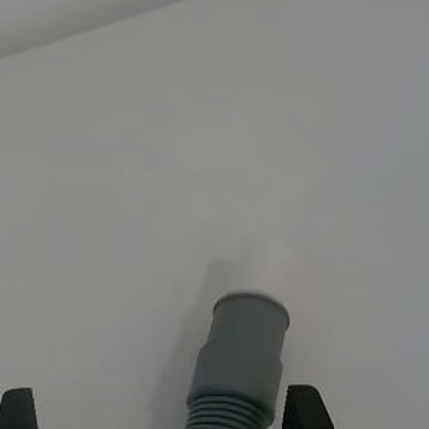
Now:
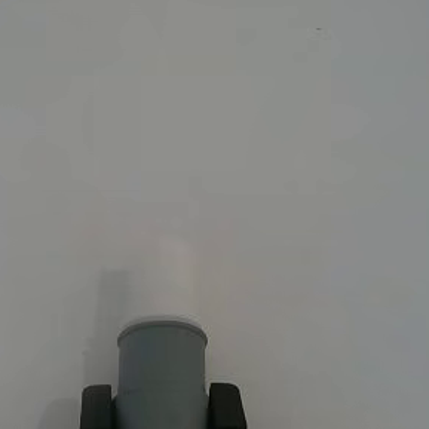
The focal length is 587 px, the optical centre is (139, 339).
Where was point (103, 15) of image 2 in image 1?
[244, 67]
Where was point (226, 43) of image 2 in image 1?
[349, 102]
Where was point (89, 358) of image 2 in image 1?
[191, 337]
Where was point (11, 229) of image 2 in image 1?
[140, 226]
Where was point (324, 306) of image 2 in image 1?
[404, 327]
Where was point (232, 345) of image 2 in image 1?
[316, 345]
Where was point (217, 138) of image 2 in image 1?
[329, 178]
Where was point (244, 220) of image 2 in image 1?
[342, 247]
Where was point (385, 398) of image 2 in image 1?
out of view
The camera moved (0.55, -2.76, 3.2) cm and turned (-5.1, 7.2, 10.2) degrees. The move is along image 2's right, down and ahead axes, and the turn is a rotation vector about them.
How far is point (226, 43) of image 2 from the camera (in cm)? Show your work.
In image 1: (349, 102)
Lens distortion: small
With the camera's turn undone = (349, 102) rotated by (5.1, -7.2, -10.2) degrees = (227, 20)
Parallax in y = 20 - 43 = -23 px
Pixels from centre = 20 - 339 = -319 px
Depth = (focal length * move down - pixels from centre * move ahead) / parallax = (587 * (-2.76) - (-319) * 3.2) / (-23) = (-1620.12 - (-1020.8)) / (-23) = -599.32 / (-23) = 26.1 cm
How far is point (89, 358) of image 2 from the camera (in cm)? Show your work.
In image 1: (191, 337)
Lens distortion: small
With the camera's turn undone = (191, 337) rotated by (5.1, -7.2, -10.2) degrees = (112, 282)
Parallax in y = 282 - 358 = -76 px
Pixels from centre = 282 - 339 = -57 px
Depth = (focal length * move down - pixels from centre * move ahead) / parallax = (587 * (-2.76) - (-57) * 3.2) / (-76) = (-1620.12 - (-182.4)) / (-76) = -1437.72 / (-76) = 18.9 cm
